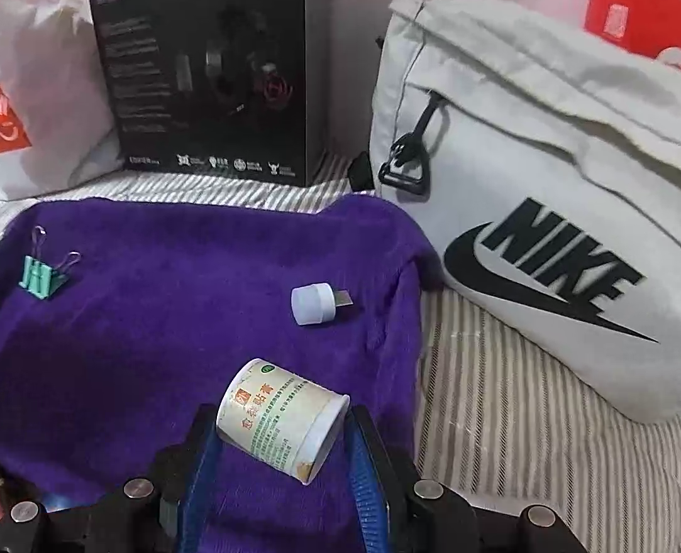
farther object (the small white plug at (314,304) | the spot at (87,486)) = The small white plug at (314,304).
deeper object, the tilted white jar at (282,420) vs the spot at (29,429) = The spot at (29,429).
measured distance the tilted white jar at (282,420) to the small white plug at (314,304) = 13 cm.
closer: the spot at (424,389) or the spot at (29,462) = The spot at (29,462).
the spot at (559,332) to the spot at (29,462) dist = 29 cm.
